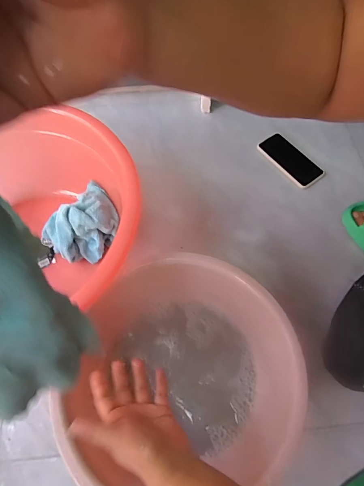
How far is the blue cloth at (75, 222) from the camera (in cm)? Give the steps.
Opposite edges: (104, 189), (55, 253)
Actual size ≈ 16.4 cm
Size in pixels = sqrt((104 - 55)^2 + (253 - 189)^2) = 81 px
Focal length ≈ 300 px
Distance from the camera = focal length * actual size / size in pixels = 300 * 16.4 / 81 = 60.7 cm
